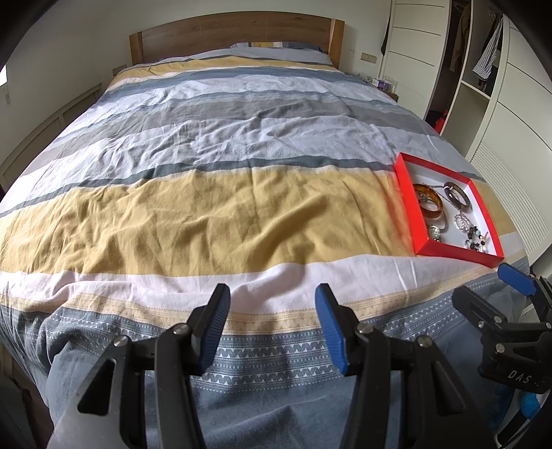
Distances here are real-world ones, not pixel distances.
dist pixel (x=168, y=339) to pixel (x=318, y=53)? 1.860 metres
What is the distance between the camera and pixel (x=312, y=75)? 0.875 metres
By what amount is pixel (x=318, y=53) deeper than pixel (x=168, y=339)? 1.113 metres
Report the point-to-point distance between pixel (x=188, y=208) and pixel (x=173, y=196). 0.039 metres
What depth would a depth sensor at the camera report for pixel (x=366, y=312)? 0.183 metres
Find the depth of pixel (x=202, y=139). 0.374 metres
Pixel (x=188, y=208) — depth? 0.259 metres
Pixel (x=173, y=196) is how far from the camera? 0.271 metres
